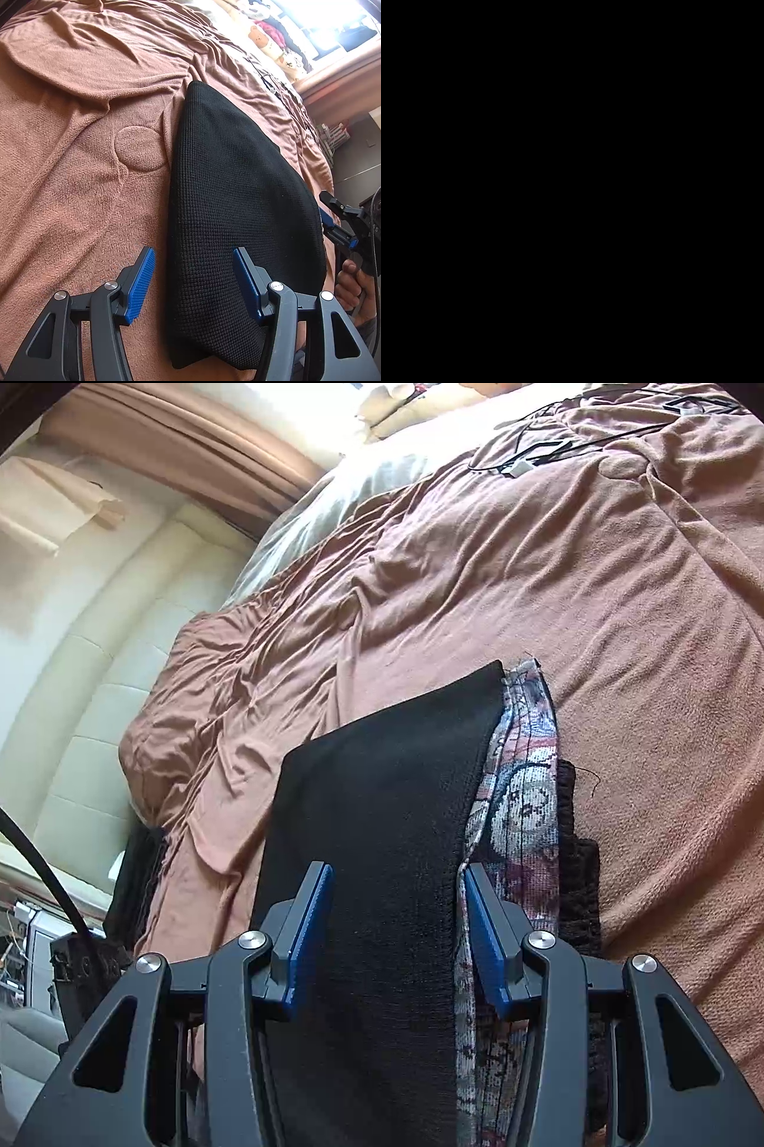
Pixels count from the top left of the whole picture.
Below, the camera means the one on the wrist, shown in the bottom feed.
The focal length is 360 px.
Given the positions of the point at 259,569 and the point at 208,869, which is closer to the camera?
the point at 208,869

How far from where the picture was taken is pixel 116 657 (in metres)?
0.99

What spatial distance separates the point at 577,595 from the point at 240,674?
626 millimetres

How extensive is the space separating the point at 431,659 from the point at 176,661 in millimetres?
899

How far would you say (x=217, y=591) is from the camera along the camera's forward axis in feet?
4.43

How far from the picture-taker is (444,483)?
17.54 inches

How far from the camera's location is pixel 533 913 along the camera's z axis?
122 millimetres

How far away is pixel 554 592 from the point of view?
21.0cm

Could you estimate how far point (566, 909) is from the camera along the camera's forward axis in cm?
11.6

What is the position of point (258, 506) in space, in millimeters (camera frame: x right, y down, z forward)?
(-530, -1093, 1187)

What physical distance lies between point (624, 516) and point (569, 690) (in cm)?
16.6

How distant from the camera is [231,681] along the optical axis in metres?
0.72

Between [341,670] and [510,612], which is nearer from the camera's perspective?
[510,612]

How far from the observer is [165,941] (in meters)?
0.47

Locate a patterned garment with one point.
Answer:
[523, 807]

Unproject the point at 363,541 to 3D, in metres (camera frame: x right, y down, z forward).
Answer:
(-0.035, -0.392, 0.548)

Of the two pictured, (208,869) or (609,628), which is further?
(208,869)

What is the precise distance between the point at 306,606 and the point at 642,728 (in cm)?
55.9
